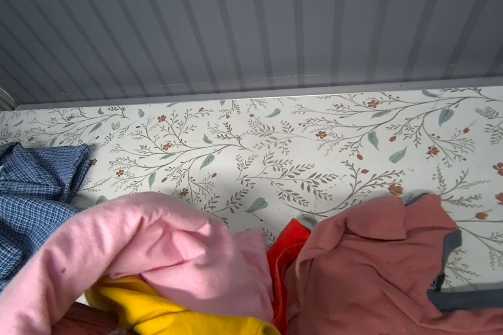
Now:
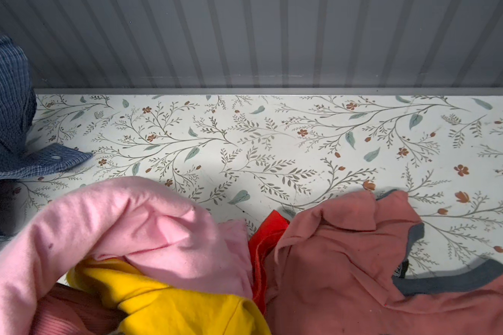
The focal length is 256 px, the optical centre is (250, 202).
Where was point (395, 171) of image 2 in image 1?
[424, 172]
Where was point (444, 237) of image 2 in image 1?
[485, 245]
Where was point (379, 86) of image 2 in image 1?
[403, 80]
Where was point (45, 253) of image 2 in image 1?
[58, 278]
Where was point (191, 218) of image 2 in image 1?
[207, 232]
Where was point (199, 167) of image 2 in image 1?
[214, 175]
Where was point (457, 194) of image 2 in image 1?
[498, 196]
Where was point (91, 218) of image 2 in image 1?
[104, 239]
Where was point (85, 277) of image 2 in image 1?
[101, 297]
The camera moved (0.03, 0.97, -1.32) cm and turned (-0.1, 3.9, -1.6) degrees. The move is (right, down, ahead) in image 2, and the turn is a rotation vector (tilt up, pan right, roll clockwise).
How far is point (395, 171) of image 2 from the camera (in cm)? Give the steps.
In image 1: (424, 172)
Lens distortion: small
Corrected for the turn = (424, 172) rotated by (0.1, -3.9, 1.6) degrees = (400, 177)
Shift in y = 177 - 171 = 6 px, too small to triangulate
Depth ≈ 34.1 cm
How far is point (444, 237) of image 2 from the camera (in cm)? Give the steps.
In image 1: (485, 245)
Lens distortion: small
Corrected for the turn = (485, 245) rotated by (0.1, -3.9, 1.6) degrees = (453, 248)
Shift in y = 248 - 237 = 11 px
Pixels from centre = 248 - 202 = 46 px
Depth = (focal length * move down - pixels from centre * move ahead) / shift = (256 * 0.97 - 46 * (-1.32)) / 11 = (248.32 - (-60.72)) / 11 = 309.04 / 11 = 28.1 cm
